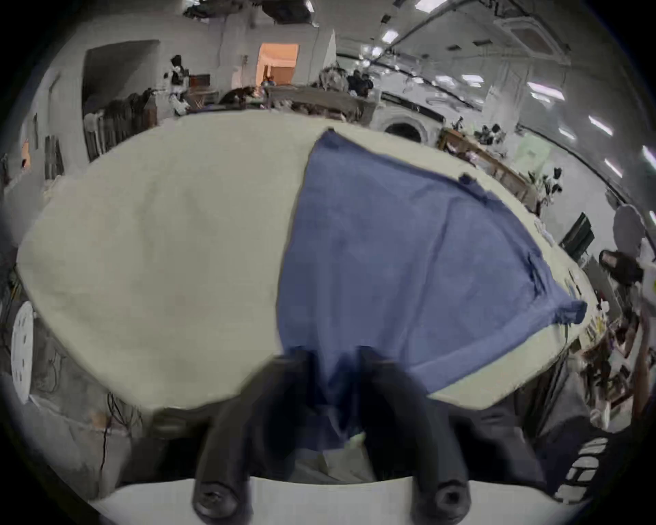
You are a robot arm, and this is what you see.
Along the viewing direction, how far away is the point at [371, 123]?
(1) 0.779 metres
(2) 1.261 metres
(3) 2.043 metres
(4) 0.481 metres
2
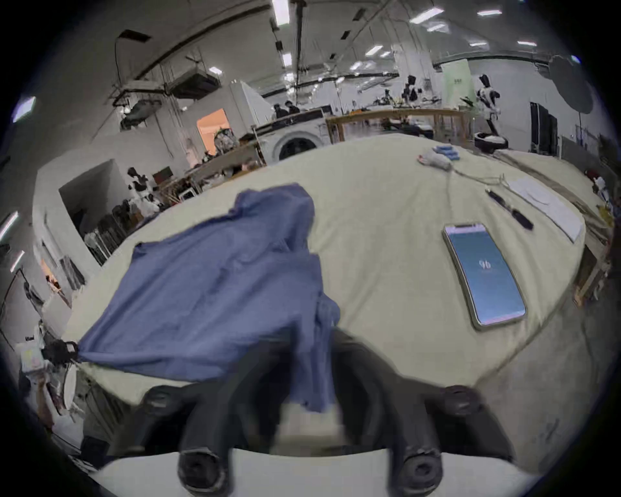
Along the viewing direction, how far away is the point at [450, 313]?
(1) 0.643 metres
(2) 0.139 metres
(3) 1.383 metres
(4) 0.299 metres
2
